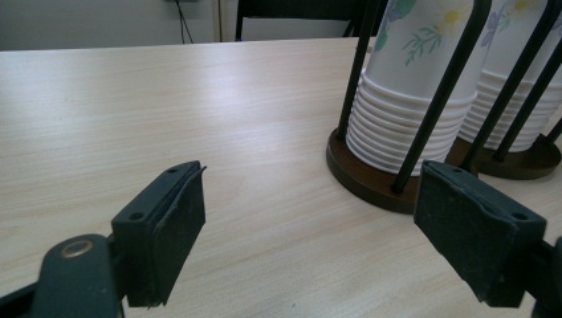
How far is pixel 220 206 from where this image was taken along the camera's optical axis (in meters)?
0.176

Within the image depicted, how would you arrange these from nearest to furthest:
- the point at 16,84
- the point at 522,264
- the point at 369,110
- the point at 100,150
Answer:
the point at 522,264
the point at 369,110
the point at 100,150
the point at 16,84

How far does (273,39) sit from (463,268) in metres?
1.534

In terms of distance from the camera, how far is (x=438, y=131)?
6.77 inches

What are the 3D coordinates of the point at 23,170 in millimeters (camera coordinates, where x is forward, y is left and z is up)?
(190, 171, -7)

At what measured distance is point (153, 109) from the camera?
0.270 m

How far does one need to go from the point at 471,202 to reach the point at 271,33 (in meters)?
1.520

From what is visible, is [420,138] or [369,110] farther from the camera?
[369,110]

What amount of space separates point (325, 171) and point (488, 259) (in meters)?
0.148

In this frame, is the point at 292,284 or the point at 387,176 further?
the point at 387,176

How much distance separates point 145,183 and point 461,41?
0.625 ft

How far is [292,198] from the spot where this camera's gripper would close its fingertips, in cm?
7.4

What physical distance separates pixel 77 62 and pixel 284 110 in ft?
0.904

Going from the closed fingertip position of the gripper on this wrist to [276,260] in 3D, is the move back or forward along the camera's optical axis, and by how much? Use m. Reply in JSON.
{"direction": "forward", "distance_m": 0.034}

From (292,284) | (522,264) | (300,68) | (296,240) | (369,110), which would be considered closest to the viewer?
(522,264)

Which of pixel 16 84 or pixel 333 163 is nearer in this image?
pixel 333 163

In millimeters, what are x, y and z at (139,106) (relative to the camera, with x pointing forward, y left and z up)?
(273, 135, 50)

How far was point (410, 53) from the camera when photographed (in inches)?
6.13

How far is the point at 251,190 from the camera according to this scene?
189 mm

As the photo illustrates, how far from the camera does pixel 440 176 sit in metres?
0.078

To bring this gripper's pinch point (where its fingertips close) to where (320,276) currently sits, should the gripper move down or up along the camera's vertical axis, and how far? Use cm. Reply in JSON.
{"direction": "down", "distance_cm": 5.0}

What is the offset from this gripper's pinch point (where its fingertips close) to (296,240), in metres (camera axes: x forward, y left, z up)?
(0.045, 0.001, -0.037)

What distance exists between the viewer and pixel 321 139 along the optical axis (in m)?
0.246

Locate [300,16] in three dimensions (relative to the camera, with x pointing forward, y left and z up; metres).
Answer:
(0.981, -0.065, 0.489)

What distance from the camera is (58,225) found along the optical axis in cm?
15.6

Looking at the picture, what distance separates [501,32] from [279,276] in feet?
0.727

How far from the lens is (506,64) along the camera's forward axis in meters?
0.200
